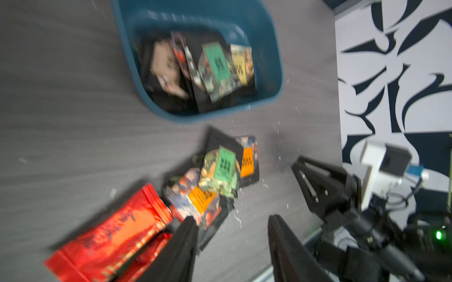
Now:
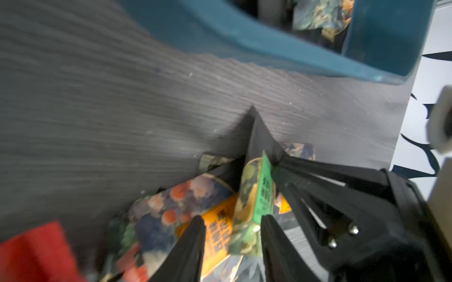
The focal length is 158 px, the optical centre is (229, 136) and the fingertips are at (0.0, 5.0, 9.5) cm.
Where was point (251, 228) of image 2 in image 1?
[215, 181]
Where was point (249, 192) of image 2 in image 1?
[210, 166]
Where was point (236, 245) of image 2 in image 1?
[204, 187]
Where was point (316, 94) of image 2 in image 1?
[248, 110]
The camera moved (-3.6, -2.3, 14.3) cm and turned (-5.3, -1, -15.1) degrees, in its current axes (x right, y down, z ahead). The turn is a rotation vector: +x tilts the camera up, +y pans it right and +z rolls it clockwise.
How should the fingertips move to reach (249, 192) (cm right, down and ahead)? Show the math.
Match in image 1: (210, 166)
Lens distortion: small
Corrected for the turn = (210, 166) rotated by (5.3, 1, 15.1) degrees = (208, 146)
Disparity in y = 146 - 192 = -46 px
Pixels from centre = 146 - 136 = 10 px
Depth = (focal length * move down - pixels from centre * move ahead) / disparity = (158 * (-2.3) - 10 * 14.3) / (-46) = (-363.4 - 143) / (-46) = -506.4 / (-46) = 11.0 cm
Right of the camera ~ 1.4 cm
Down from the camera ~ 3.6 cm
Offset = (right, down, depth) - fingertips = (1.4, 3.6, 11.0) - (0.0, 5.0, 9.5) = (1.4, -1.4, 1.5) cm
Would the fingertips close on that exact spot? no
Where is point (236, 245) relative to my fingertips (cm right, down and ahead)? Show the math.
Match in image 1: (204, 187)
Lens distortion: small
Corrected for the turn = (204, 187) rotated by (5.3, 1, 15.1) degrees = (197, 164)
Disparity in y = 164 - 245 = -81 px
Pixels from centre = 164 - 136 = 28 px
Depth = (focal length * move down - pixels from centre * move ahead) / disparity = (158 * (-2.3) - 28 * 14.3) / (-81) = (-363.4 - 400.4) / (-81) = -763.8 / (-81) = 9.4 cm
Right of the camera ~ 0.4 cm
Down from the camera ~ 6.1 cm
Offset = (right, down, depth) - fingertips = (0.4, 6.1, 9.4) - (0.0, 5.0, 9.5) = (0.4, 1.1, -0.1) cm
Would the fingertips close on that exact spot? yes
